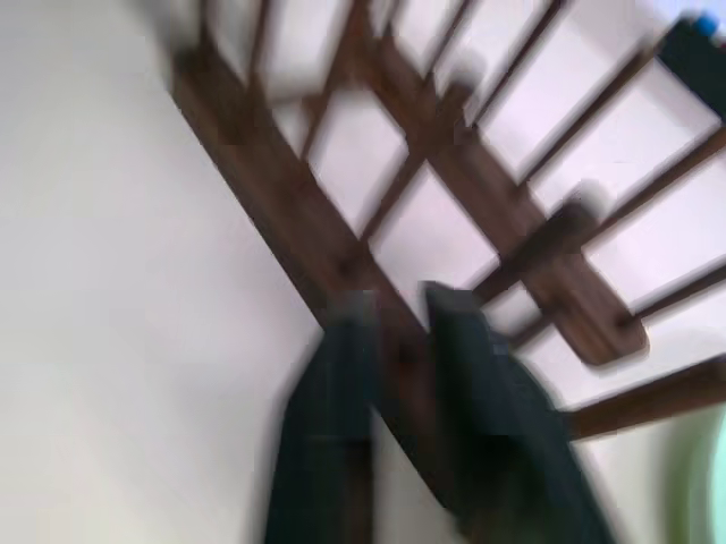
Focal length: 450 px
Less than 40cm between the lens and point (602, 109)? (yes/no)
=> Yes.
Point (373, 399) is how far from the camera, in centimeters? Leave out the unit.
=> 7
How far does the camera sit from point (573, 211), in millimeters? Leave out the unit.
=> 86
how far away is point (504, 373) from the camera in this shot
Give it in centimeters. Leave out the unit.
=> 7
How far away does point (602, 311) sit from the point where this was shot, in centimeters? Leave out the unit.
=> 17
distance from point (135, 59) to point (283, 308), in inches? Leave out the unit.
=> 5
